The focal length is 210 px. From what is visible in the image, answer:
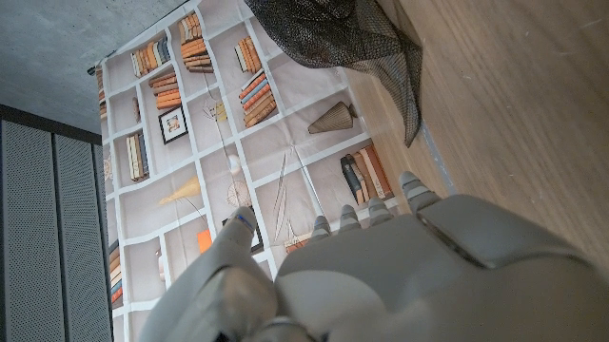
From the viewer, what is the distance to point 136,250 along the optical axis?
627 mm

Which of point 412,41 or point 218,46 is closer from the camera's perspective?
point 412,41

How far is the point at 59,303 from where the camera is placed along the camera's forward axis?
3.254ft

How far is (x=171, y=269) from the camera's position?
0.59 metres

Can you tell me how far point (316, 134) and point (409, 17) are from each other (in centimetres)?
35.6

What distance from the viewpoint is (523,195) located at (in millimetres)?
165

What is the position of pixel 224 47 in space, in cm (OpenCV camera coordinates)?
(-25.3, -39.8, 70.7)

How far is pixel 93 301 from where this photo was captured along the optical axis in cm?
110.0

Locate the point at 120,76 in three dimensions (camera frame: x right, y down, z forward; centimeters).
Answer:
(-68.1, -35.0, 80.3)

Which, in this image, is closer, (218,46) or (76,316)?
(218,46)

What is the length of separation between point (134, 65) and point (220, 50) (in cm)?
36.6

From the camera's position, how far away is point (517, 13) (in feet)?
0.42

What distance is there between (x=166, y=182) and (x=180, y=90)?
11.47 inches

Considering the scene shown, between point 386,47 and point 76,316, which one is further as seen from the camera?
point 76,316

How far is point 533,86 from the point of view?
0.435 ft

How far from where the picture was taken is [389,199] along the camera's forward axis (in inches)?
19.95

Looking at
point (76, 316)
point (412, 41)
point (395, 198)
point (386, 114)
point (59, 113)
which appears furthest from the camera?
point (59, 113)

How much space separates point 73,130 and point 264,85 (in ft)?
4.80

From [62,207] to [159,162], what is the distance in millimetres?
959

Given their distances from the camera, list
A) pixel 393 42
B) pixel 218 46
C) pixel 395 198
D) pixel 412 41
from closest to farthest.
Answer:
pixel 412 41 → pixel 393 42 → pixel 395 198 → pixel 218 46

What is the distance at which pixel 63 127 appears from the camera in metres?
1.27

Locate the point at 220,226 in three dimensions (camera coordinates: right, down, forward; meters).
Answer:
(-0.218, 0.126, 0.580)

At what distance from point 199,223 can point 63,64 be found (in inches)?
42.41
